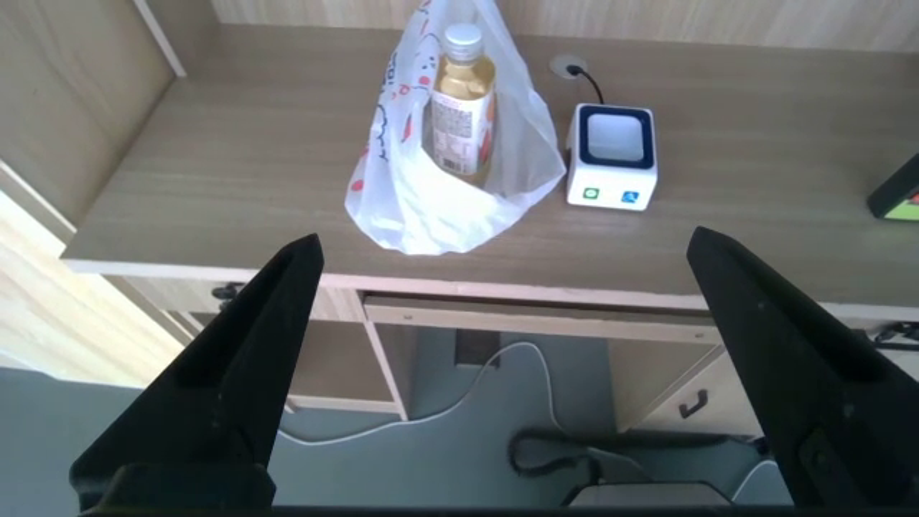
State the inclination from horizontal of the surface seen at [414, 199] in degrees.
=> 78°
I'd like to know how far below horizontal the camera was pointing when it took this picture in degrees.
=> 56°
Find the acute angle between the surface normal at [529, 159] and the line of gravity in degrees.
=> 47°
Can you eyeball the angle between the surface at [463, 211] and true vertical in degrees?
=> 8°
